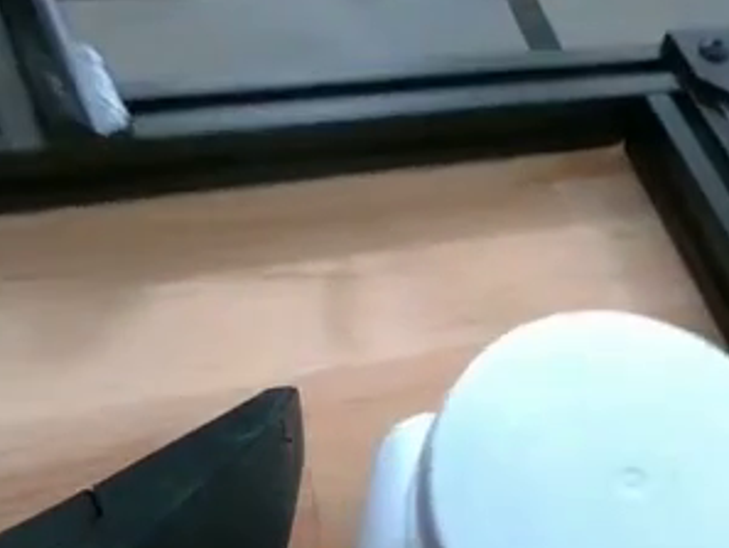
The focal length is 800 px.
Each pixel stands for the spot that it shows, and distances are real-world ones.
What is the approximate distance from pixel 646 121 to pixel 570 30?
143.0cm

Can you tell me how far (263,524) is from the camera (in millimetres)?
93

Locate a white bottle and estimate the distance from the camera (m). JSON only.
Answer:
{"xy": [592, 514], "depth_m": 0.069}

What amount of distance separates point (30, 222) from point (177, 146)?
0.121ft

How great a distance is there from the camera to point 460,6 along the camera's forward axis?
61.13 inches

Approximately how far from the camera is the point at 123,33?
147.3 centimetres

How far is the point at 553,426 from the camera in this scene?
0.074 meters

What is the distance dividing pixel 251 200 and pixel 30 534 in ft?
0.436

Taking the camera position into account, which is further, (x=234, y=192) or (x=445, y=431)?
(x=234, y=192)

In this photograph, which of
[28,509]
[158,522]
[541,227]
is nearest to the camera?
[158,522]

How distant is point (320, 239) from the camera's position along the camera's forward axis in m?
0.191

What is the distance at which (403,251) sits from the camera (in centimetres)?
19.0

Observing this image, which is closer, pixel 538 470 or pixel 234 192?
pixel 538 470

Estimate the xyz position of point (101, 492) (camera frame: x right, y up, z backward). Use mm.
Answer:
(-24, -20, -78)

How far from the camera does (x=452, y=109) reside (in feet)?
0.647

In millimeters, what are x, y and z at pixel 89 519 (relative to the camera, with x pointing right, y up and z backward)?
(-23, -21, -72)

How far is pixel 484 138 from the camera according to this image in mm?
206
